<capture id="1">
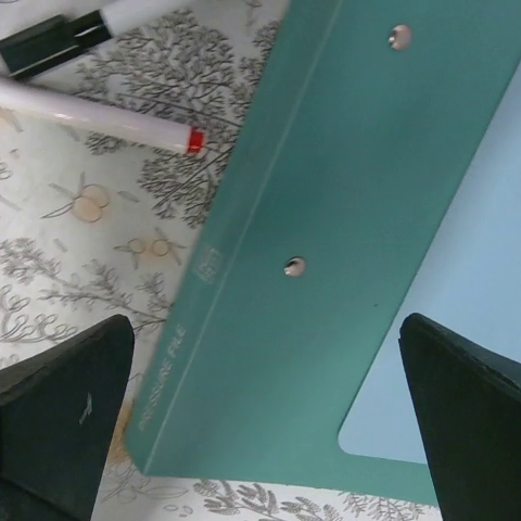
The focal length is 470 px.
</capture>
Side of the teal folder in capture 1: right.
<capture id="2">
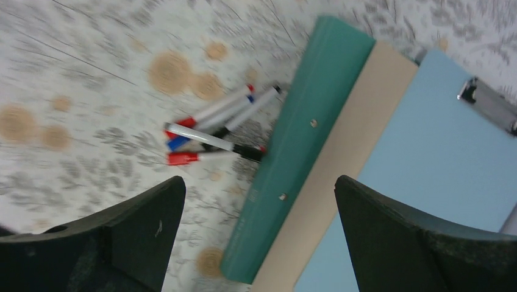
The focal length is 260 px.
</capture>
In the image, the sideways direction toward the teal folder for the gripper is right.
